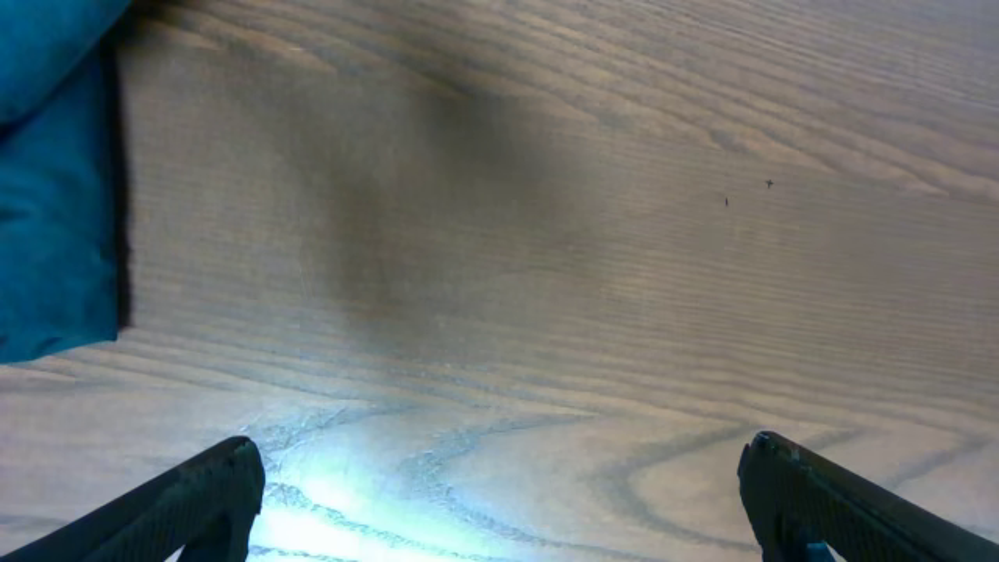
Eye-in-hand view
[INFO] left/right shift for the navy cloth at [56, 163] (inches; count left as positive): 7.6
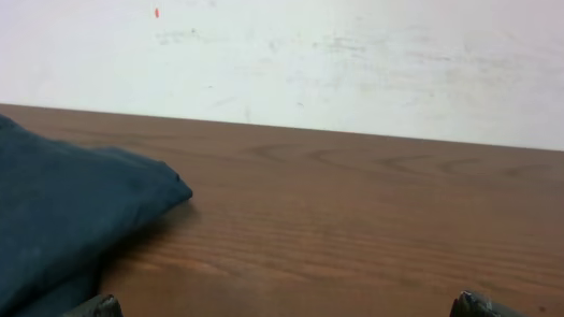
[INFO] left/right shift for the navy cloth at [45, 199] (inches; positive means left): 6.9
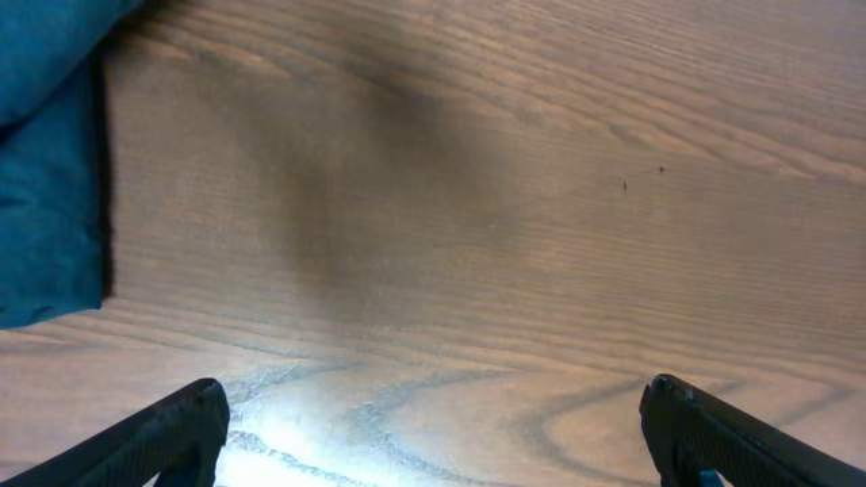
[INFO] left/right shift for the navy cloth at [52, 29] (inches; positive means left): 6.8
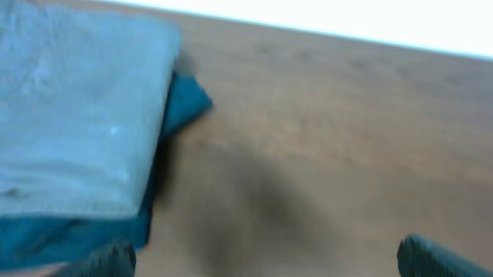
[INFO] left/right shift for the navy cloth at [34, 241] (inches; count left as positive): 8.5
